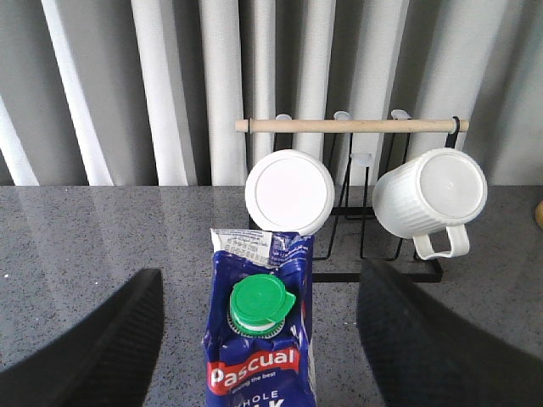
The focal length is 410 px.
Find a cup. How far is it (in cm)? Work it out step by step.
Position in the image: (436, 192)
Opposite edges: (390, 232), (486, 182)
Span in pixels = √((486 - 390)² + (232 - 182)²) = 108 px
True span ≈ 10.9 cm
Distance from the camera = focal length × true span / span in pixels = 410 × 10.9 / 108 = 41.4 cm
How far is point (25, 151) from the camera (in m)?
0.61
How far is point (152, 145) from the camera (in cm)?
65.2
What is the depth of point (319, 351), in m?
0.41
